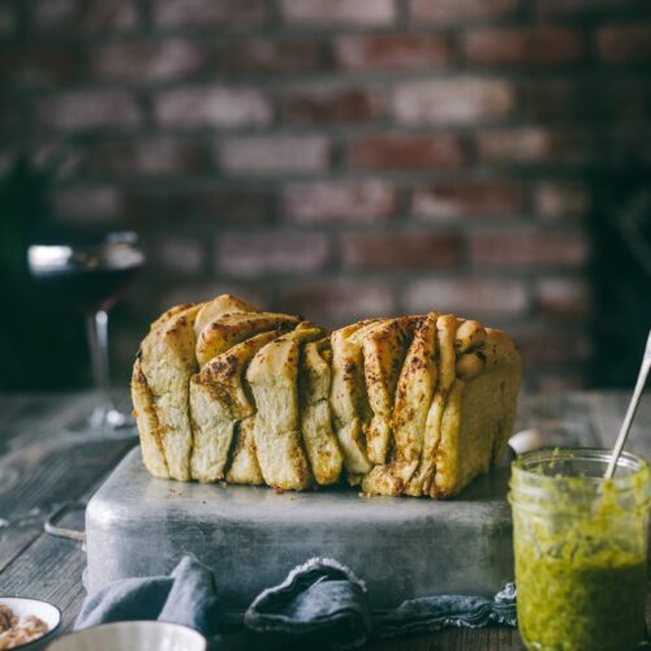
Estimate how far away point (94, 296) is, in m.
2.16
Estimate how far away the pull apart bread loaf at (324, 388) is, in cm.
153.6
